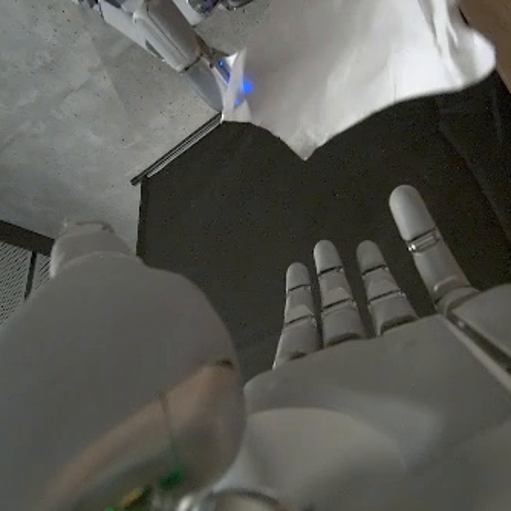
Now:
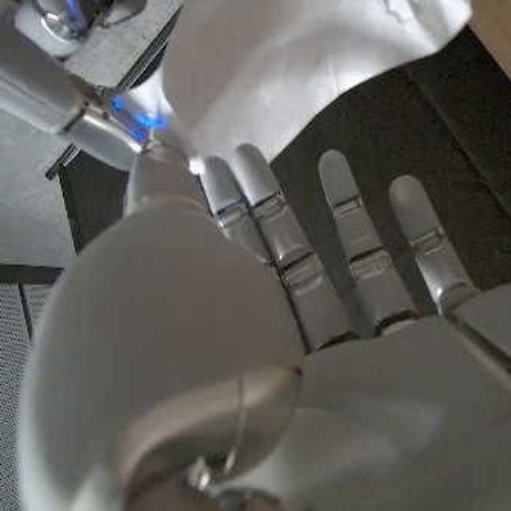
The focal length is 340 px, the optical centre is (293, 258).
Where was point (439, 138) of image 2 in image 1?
[487, 228]
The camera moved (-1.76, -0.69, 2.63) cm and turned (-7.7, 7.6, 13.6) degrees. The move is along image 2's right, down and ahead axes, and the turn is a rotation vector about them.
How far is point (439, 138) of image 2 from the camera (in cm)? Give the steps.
Match in image 1: (487, 228)
Lens distortion: small, but non-square pixels can throw off triangulation
Depth by eye ≈ 47.8 cm
